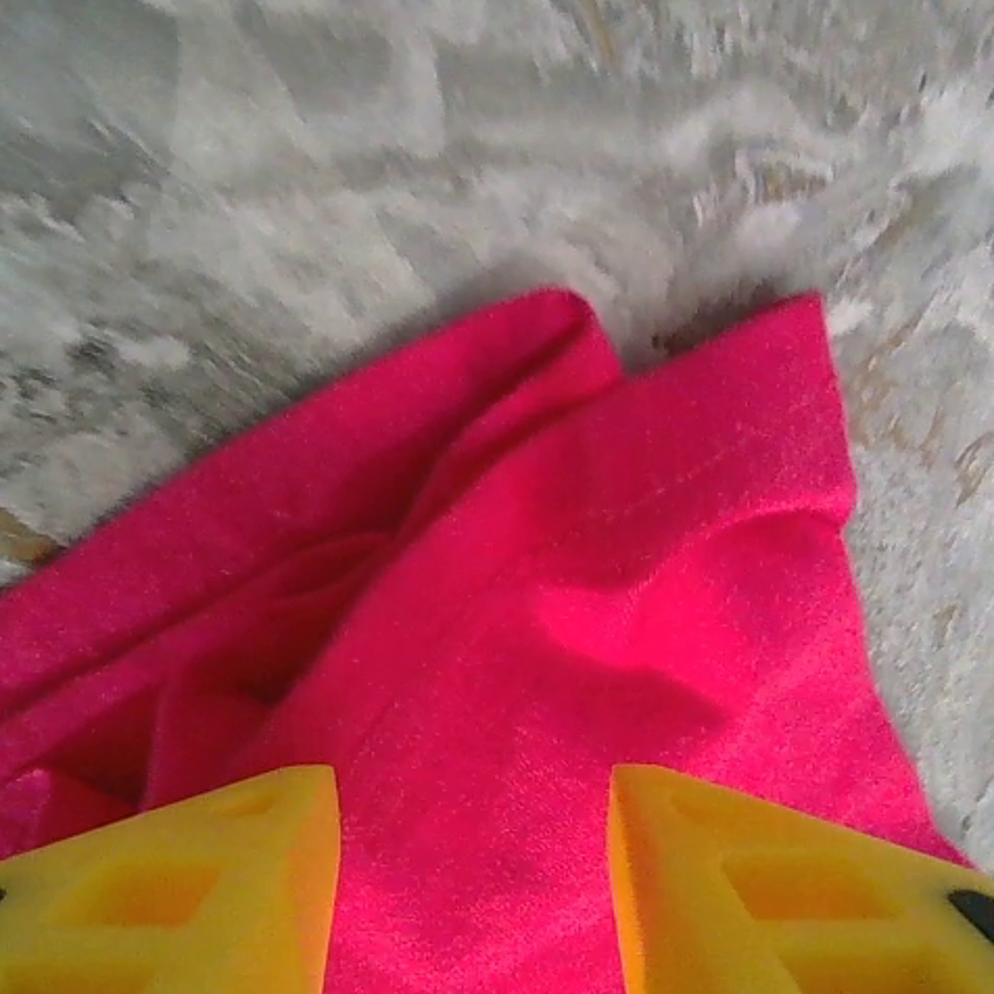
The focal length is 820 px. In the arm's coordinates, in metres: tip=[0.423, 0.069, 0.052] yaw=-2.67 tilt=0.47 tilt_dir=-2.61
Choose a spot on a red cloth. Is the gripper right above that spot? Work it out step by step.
Red cloth: at (508, 569)
Spot straight below the gripper: (386, 684)
Offset right in the image ≈ 0.020 m
Offset up in the image ≈ 0.013 m
Image right, in the arm's axes = (cos(yaw), sin(yaw)) = (cos(-2.67), sin(-2.67)) = (-0.891, -0.454)
Image up, in the arm's axes = (-sin(yaw), cos(yaw)) = (0.454, -0.891)
Move = offset right × image right + offset up × image up = 0.020 × (-0.891, -0.454) + 0.013 × (0.454, -0.891) = (-0.012, -0.021) m
Goal = tip + move = (0.423, 0.069) + (-0.012, -0.021) = (0.411, 0.048) m
Distance to move = √((-0.012)² + (-0.021)²) = 0.024 m
Lined up (within 0.02 m)? 0.024 ≥ 0.02, so no
